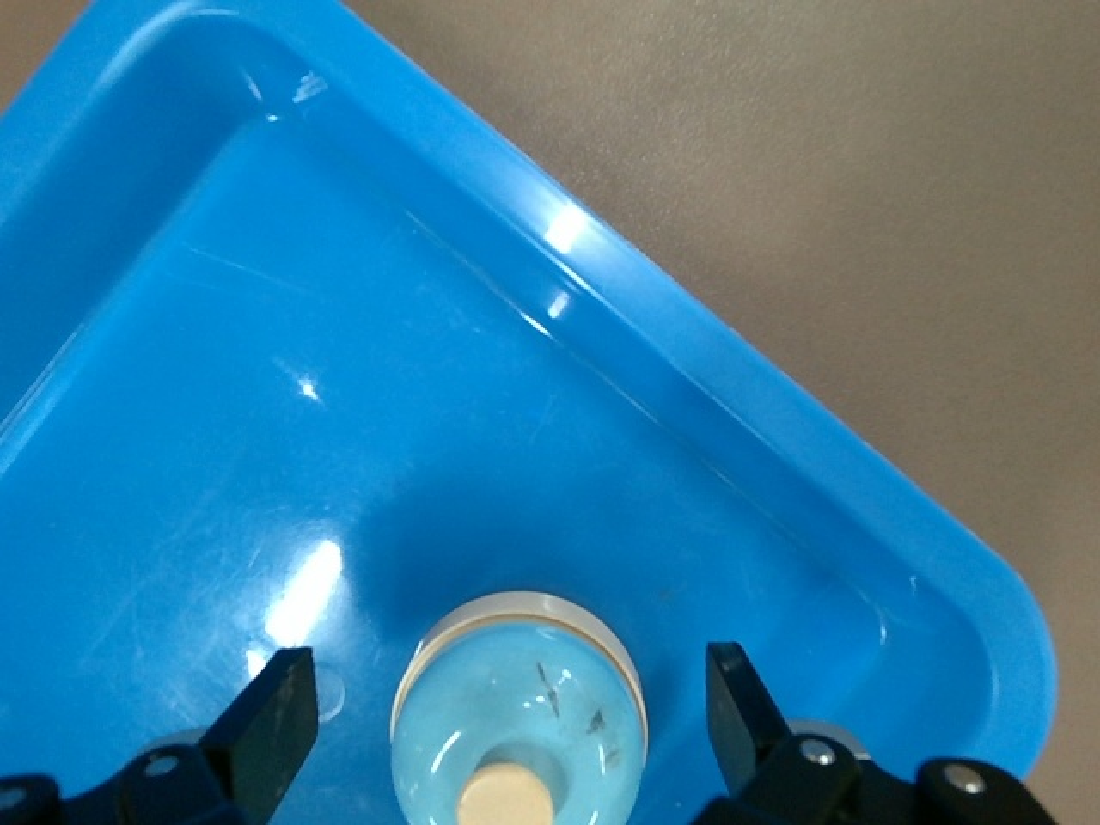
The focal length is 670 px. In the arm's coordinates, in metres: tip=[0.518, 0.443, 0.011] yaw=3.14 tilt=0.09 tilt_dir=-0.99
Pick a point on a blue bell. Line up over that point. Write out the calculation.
Blue bell: pixel (519, 708)
Where the gripper would land: (509, 657)
Gap right in the image ~ 0.004 m
Gap up in the image ~ -0.005 m
Image right, in the arm's axes = (cos(yaw), sin(yaw)) = (cos(3.14), sin(3.14)) = (-1.000, 0.002)
Image up, in the arm's axes = (-sin(yaw), cos(yaw)) = (-0.002, -1.000)
Move = gap right * image right + gap up * image up = 0.004 * (-1.000, 0.002) + (-0.005) * (-0.002, -1.000) = (-0.004, 0.005) m
Target = tip + move = (0.518, 0.443) + (-0.004, 0.005) = (0.514, 0.448) m
Length of the move = sqrt((-0.004)**2 + 0.005**2) = 0.006 m
Lined up to begin with (within 0.02 m)? 0.006 < 0.02, so yes
